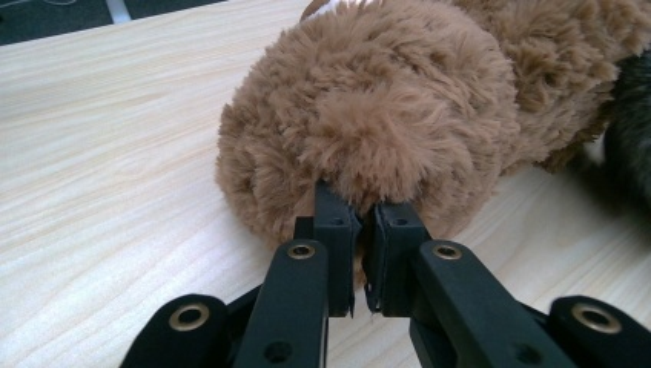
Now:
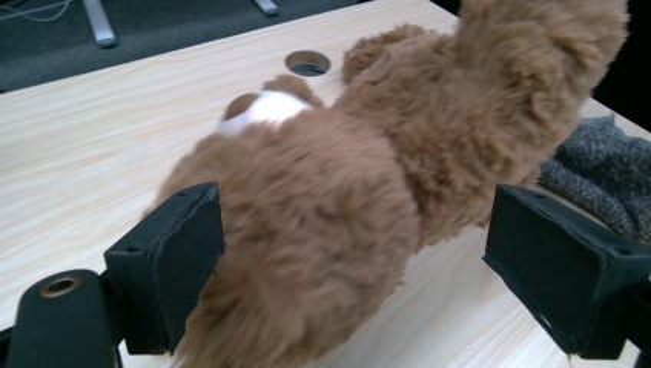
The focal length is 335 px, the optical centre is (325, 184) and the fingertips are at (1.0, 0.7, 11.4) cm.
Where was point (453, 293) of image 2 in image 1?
[530, 237]
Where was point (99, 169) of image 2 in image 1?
[150, 108]
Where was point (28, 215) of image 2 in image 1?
[80, 149]
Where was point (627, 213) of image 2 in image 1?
out of view
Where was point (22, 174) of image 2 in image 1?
[68, 111]
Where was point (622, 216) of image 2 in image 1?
out of view
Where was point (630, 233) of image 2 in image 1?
out of view
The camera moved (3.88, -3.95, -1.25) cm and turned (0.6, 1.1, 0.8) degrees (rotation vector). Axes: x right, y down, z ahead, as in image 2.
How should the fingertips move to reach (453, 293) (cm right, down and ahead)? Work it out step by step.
Same point in image 1: (530, 237)
Lens distortion: small
With the camera's turn undone = (530, 237) rotated by (-0.6, -1.1, -0.8) degrees = (522, 237)
Shift in x = 522 - 453 = 69 px
Pixels from centre = 522 - 325 = 197 px
Depth = (focal length · move right - pixels from centre · move ahead) / shift = (335 · 3.88 - 197 · (-1.25)) / 69 = (1299.8 - (-246.25)) / 69 = 1546.05 / 69 = 22.4 cm
Right of the camera = (x - centre x) · depth / focal length = (453 - 325) · 22.4 / 335 = 8.6 cm
Down from the camera = (y - centre y) · depth / focal length = (293 - 184) · 22.4 / 335 = 7.3 cm
Offset = (right, down, depth) - fingertips = (8.6, 7.3, 22.4) - (1.0, 0.7, 11.4) = (7.6, 6.6, 11.0) cm
Would closing now pinch that exact spot? no
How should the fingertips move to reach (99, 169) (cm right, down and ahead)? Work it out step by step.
Same point in image 1: (150, 108)
Lens distortion: small
With the camera's turn undone = (150, 108) rotated by (-0.6, -1.1, -0.8) degrees = (141, 113)
Shift in y = 113 - 169 = -56 px
Pixels from centre = 113 - 184 = -71 px
Depth = (focal length · move down - pixels from centre · move ahead) / shift = (335 · (-3.95) - (-71) · (-1.25)) / (-56) = (-1323.25 - 88.75) / (-56) = -1412 / (-56) = 25.2 cm
Right of the camera ≈ -17.3 cm
Down from the camera ≈ -1.1 cm
Offset = (right, down, depth) - fingertips = (-17.3, -1.1, 25.2) - (1.0, 0.7, 11.4) = (-18.3, -1.8, 13.8) cm
Would closing now pinch that exact spot? no
